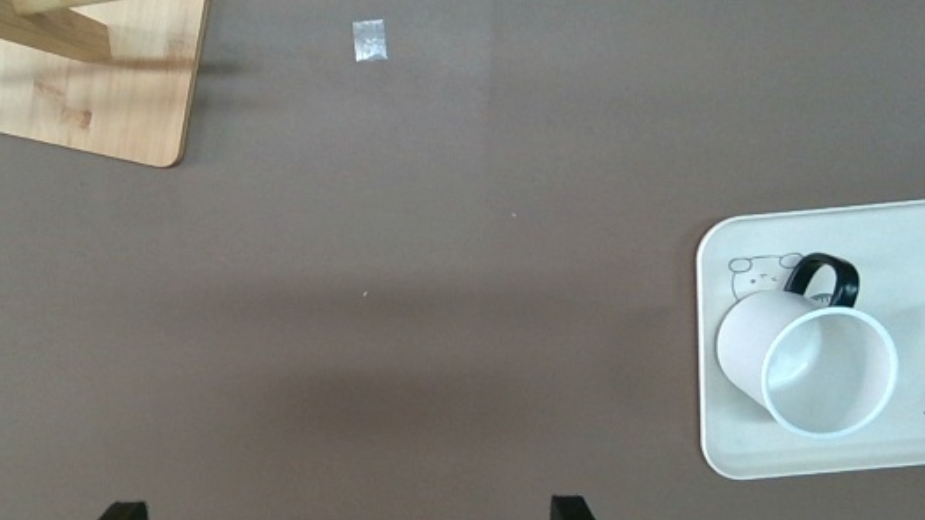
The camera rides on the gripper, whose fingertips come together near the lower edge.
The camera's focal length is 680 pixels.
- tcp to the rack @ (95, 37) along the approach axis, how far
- 336 millimeters
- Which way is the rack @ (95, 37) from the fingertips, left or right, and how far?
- left by 205 millimeters
